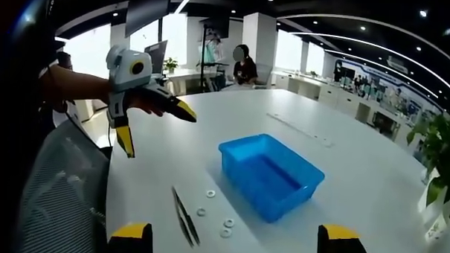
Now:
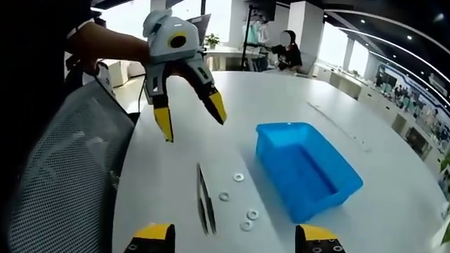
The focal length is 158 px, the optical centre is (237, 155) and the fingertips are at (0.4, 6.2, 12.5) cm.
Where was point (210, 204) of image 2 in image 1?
[190, 221]
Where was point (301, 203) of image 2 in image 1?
[270, 205]
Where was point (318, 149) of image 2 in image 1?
[279, 155]
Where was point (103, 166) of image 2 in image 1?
[85, 203]
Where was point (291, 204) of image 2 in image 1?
[261, 207]
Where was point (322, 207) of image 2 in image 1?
[291, 205]
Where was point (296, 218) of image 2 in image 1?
[269, 219]
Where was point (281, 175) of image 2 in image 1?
[248, 185]
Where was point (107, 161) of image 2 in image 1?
[87, 199]
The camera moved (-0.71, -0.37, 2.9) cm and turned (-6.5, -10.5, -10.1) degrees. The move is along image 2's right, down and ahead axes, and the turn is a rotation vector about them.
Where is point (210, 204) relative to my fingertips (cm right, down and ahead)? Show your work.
In image 1: (190, 221)
Lens distortion: too large to triangulate
Depth ≈ 20.0 cm
Right of the camera ≈ -3.6 cm
Down from the camera ≈ 6.5 cm
From the fingertips = (right, down, depth) − fingertips = (-3.6, 6.5, 20.0) − (0.4, 6.2, 12.5) = (-4.0, 0.3, 7.5) cm
Would the fingertips close on that exact spot? no
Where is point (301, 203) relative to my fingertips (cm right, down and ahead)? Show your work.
In image 1: (270, 205)
Lens distortion: too large to triangulate
Depth ≈ 16.7 cm
Right of the camera ≈ 7.5 cm
Down from the camera ≈ 5.6 cm
From the fingertips = (right, down, depth) − fingertips = (7.5, 5.6, 16.7) − (0.4, 6.2, 12.5) = (7.1, -0.6, 4.2) cm
Would the fingertips close on that exact spot? no
